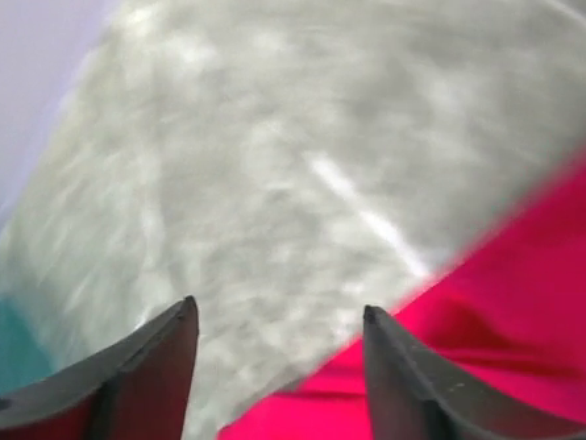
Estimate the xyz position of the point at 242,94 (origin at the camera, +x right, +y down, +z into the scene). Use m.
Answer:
(-0.026, -0.065, 0.275)

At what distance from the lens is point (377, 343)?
0.123m

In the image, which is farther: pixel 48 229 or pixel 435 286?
pixel 48 229

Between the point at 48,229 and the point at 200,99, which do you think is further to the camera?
the point at 48,229

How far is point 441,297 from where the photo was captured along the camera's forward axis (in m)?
0.215

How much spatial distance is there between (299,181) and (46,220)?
0.239 metres

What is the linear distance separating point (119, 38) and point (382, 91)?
7.31 inches

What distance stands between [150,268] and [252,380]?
10.0 centimetres

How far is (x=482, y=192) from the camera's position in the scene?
20.7cm

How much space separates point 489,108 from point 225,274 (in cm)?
16.4

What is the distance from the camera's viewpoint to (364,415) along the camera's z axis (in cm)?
22.9

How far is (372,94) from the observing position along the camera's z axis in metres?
0.232

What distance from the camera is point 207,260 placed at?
0.301 metres

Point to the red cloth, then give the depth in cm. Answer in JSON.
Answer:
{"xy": [565, 264], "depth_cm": 18.6}

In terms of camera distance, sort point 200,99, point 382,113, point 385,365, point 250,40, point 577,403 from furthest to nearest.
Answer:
point 200,99, point 250,40, point 382,113, point 577,403, point 385,365

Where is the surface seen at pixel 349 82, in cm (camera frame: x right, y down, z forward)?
(2.6, -6.2, 23.8)

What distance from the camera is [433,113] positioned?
216mm

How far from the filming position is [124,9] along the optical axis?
0.322 metres
